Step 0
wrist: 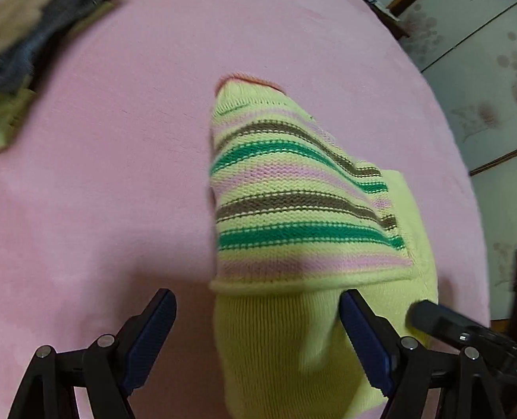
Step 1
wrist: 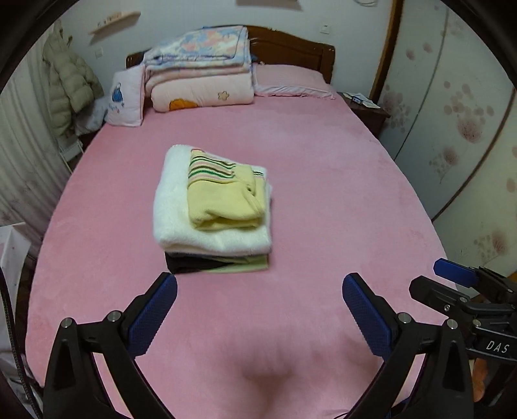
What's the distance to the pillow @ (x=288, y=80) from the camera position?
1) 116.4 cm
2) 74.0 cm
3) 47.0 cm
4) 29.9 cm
1
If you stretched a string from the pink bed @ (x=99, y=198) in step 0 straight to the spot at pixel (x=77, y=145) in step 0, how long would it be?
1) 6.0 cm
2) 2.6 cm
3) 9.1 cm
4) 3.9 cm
4
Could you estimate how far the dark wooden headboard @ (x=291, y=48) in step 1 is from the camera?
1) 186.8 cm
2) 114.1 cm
2
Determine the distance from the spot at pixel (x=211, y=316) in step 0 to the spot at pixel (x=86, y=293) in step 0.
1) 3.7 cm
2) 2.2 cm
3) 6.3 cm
3
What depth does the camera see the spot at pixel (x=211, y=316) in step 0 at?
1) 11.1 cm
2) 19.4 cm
1
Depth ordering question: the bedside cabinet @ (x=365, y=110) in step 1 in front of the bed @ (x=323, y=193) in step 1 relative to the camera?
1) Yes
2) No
2
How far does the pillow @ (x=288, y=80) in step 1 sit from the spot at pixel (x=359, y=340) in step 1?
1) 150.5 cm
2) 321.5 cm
1
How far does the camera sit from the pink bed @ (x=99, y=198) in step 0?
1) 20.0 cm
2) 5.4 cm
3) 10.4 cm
3
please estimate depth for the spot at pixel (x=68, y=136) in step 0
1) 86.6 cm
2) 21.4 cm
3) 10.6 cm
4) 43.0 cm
3
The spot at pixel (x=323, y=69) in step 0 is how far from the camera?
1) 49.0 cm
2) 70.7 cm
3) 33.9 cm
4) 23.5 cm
4
